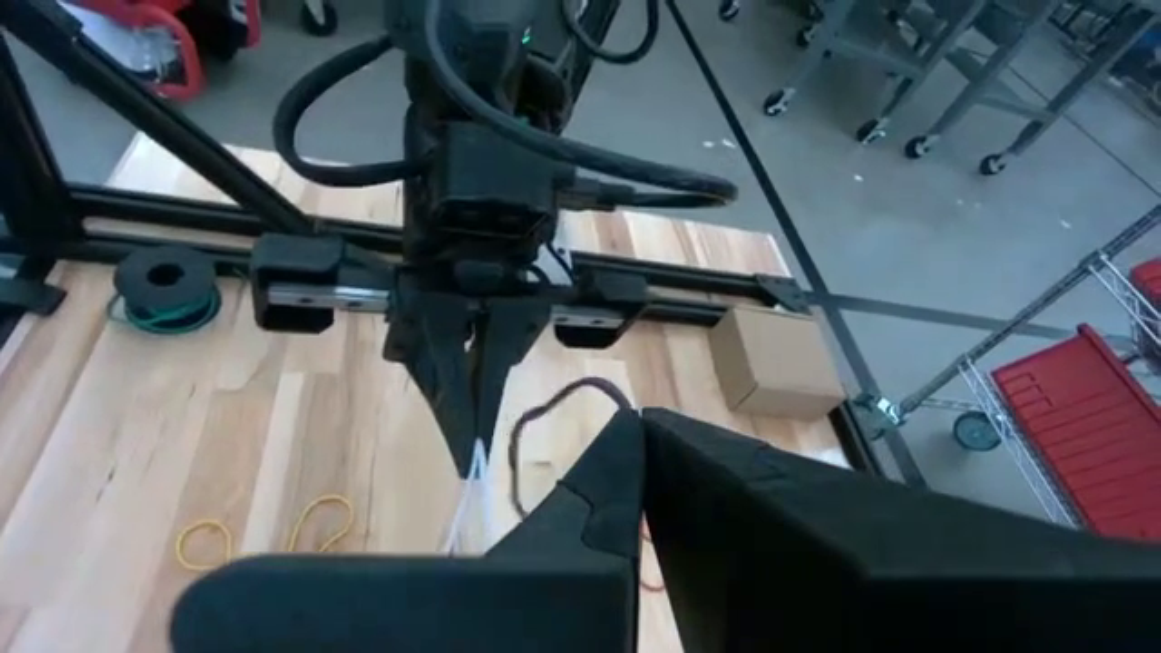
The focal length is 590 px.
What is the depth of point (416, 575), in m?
0.04
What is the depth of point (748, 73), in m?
3.28
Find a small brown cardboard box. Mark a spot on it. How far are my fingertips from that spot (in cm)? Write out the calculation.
Where the fingertips would meet: at (639, 430), depth ~ 10.9 cm
Small brown cardboard box: at (768, 345), depth ~ 60.1 cm
Ahead = object depth - fingertip depth = 60.1 - 10.9 = 49.2 cm
Right of the fingertips ~ 17.9 cm
Down from the fingertips ~ -0.3 cm
Total distance = sqrt(ahead**2 + right**2 + down**2) = sqrt(49.2**2 + 17.9**2 + (-0.3)**2) = 52.4 cm
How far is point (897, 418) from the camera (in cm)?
154.3
